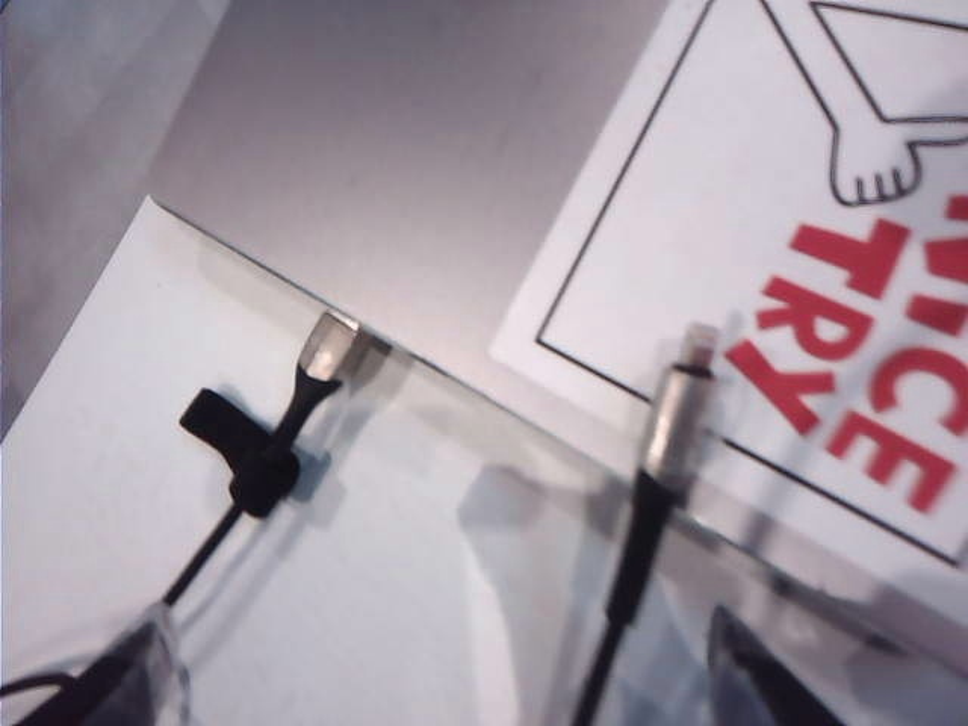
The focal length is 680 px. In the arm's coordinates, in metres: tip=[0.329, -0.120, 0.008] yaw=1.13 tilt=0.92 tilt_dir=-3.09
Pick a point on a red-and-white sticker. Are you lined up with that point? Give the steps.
Red-and-white sticker: at (825, 227)
Where the gripper would land if lowered vertically: (575, 617)
Error right in the picture ≈ 0.052 m
Error up in the picture ≈ 0.064 m
Picture right, in the arm's axes = (cos(yaw), sin(yaw)) = (cos(1.13), sin(1.13)) = (0.427, 0.904)
Picture up, in the arm's axes = (-sin(yaw), cos(yaw)) = (-0.904, 0.427)
Move = error right × picture right + error up × picture up = 0.052 × (0.427, 0.904) + 0.064 × (-0.904, 0.427) = (-0.036, 0.074) m
Target = tip + move = (0.329, -0.120) + (-0.036, 0.074) = (0.293, -0.046) m
Distance to move = √((-0.036)² + 0.074²) = 0.082 m
Lined up (within 0.02 m)? 0.082 ≥ 0.02, so no
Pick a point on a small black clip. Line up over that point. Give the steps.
Small black clip: at (242, 446)
Where the gripper would land if lowered vertically: (575, 617)
Error right in the picture ≈ -0.094 m
Error up in the picture ≈ 0.037 m
Picture right, in the arm's axes = (cos(yaw), sin(yaw)) = (cos(1.13), sin(1.13)) = (0.427, 0.904)
Picture up, in the arm's axes = (-sin(yaw), cos(yaw)) = (-0.904, 0.427)
Move = error right × picture right + error up × picture up = -0.094 × (0.427, 0.904) + 0.037 × (-0.904, 0.427) = (-0.074, -0.069) m
Target = tip + move = (0.329, -0.120) + (-0.074, -0.069) = (0.255, -0.189) m
Distance to move = √((-0.074)² + (-0.069)²) = 0.101 m
Lined up before the move (within 0.02 m)? 0.101 ≥ 0.02, so no
